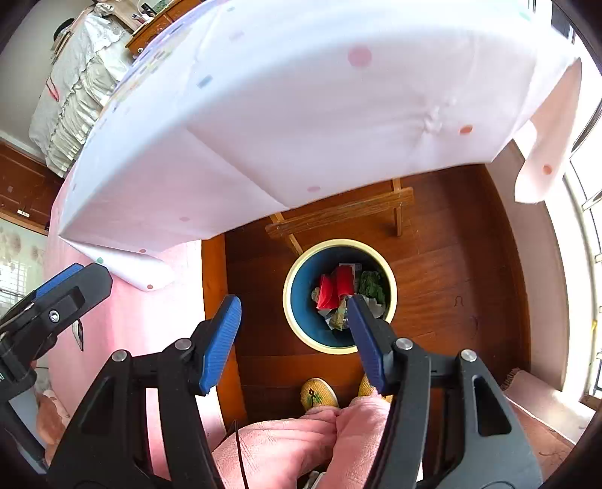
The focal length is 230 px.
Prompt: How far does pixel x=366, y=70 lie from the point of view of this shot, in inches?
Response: Roughly 3.5 inches.

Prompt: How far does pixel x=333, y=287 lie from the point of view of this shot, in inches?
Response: Roughly 22.4 inches.

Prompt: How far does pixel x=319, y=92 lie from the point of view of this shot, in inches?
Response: Roughly 4.0 inches.

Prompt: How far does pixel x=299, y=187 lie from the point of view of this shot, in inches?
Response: Roughly 7.5 inches.

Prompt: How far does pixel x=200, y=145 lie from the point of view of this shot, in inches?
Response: Roughly 5.0 inches.

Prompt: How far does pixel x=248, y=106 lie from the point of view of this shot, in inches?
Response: Roughly 4.2 inches.

